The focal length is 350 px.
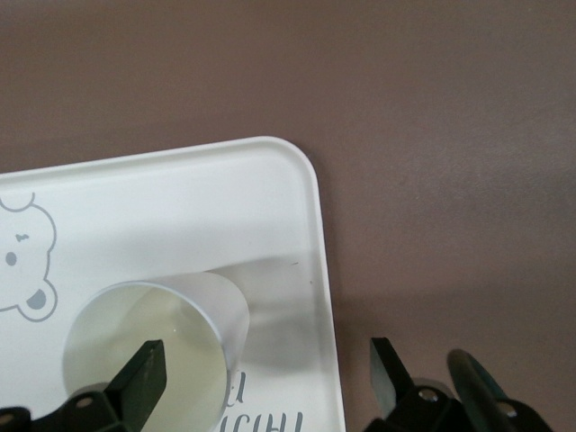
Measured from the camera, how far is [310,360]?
0.22 metres

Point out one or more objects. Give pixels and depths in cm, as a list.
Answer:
- cup [193,360]: 21.6 cm
- tray [180,217]: 23.0 cm

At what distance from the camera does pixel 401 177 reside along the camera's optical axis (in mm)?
217

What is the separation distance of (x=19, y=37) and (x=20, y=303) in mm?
187

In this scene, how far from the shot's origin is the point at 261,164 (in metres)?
0.22

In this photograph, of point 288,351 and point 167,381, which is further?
point 288,351

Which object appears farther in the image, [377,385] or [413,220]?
[413,220]

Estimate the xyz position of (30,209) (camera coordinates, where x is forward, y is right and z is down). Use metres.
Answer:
(0.241, -0.182, -0.006)

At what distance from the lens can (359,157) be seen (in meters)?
0.22

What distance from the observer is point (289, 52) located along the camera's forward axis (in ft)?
0.73

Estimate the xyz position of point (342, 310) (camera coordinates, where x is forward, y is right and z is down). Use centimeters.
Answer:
(22.2, 3.3, 6.0)

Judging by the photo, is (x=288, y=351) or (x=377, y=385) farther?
(x=288, y=351)

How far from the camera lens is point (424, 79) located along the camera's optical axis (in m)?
0.21

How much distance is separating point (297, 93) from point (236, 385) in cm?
19.5

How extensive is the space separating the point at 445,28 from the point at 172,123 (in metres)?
0.18

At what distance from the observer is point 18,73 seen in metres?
0.24

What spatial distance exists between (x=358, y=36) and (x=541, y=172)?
0.458ft

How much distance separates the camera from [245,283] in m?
0.23
